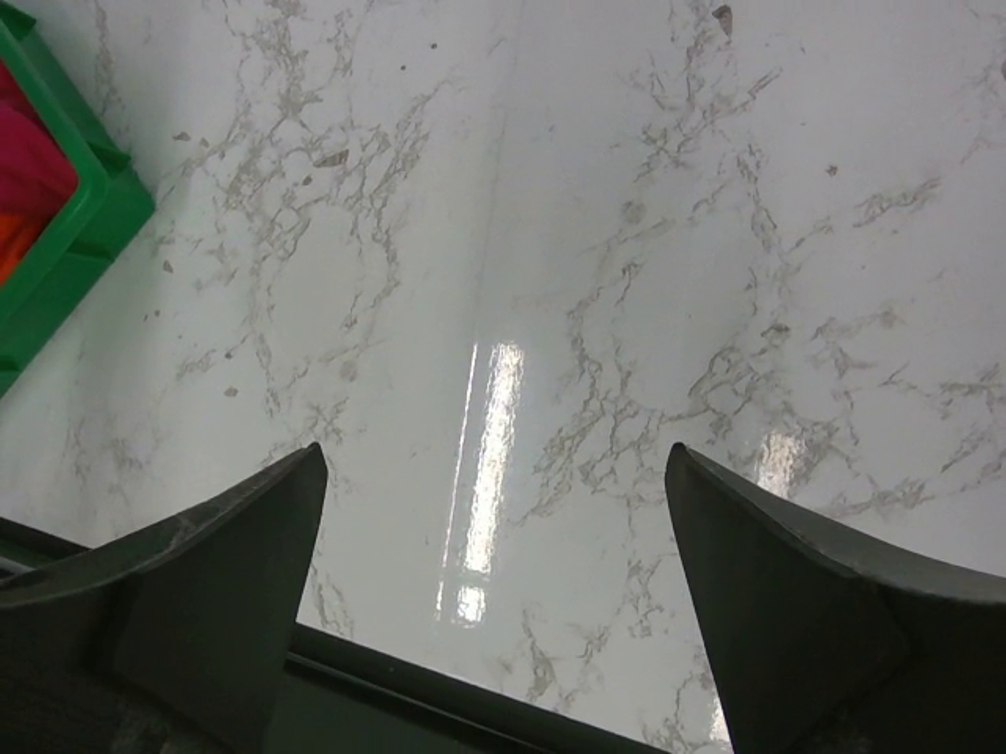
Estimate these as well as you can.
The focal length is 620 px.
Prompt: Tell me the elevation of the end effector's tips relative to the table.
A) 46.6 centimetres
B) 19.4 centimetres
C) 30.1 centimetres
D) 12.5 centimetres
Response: B

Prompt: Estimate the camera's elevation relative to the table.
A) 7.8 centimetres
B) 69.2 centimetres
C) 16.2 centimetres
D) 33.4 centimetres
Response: D

